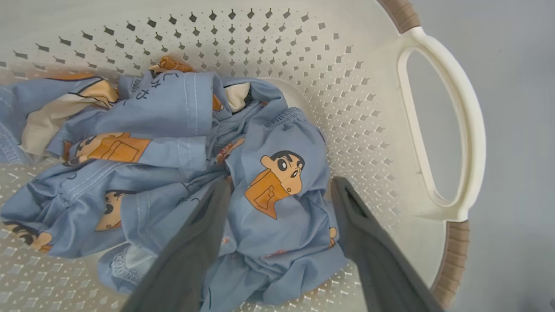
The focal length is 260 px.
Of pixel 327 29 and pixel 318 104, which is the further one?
pixel 318 104

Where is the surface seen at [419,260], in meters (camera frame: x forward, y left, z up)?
(0.155, -0.086, -0.063)

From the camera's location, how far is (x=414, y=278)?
2.44 inches

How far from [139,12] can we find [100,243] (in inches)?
5.59

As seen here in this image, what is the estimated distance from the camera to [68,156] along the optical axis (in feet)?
0.525

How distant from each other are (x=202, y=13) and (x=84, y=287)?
0.202 meters

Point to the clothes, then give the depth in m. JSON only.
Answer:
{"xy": [163, 156], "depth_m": 0.158}

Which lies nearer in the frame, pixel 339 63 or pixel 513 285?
pixel 339 63

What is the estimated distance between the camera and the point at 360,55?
15.9cm

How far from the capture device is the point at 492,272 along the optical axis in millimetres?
308

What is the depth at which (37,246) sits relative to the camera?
0.151 metres

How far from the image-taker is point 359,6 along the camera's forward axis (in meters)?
0.137

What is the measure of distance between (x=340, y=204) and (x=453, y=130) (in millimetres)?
280

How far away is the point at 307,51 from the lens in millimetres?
182

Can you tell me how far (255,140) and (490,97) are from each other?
0.322 meters

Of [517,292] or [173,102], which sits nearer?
[173,102]

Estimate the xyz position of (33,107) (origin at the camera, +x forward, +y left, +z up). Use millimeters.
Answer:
(150, 144, 28)

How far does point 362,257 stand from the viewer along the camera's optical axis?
76 millimetres
